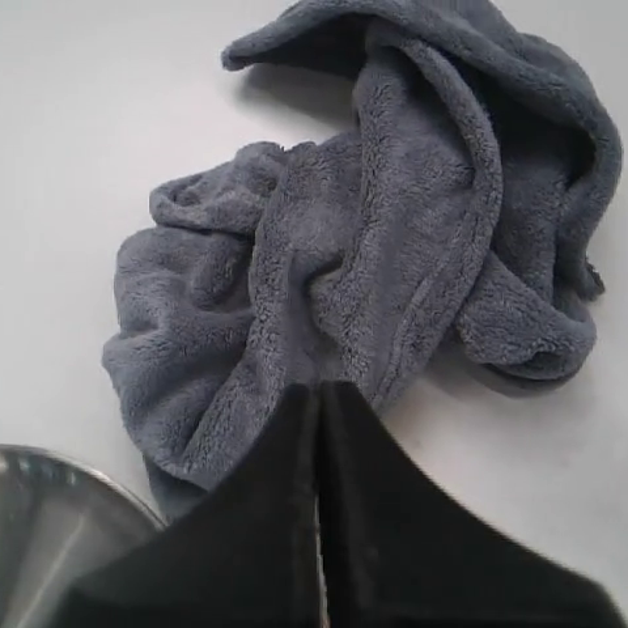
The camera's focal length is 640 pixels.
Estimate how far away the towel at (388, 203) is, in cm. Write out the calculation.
True size ≈ 23.3 cm
Edges: (116, 289), (616, 132)
Apparent size = √((616 - 116)² + (289 - 132)²) = 524 px
Depth = focal length × true size / apparent size = 640 × 23.3 / 524 = 28.5 cm
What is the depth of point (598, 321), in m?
0.354
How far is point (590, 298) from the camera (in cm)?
33.8
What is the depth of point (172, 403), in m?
0.284
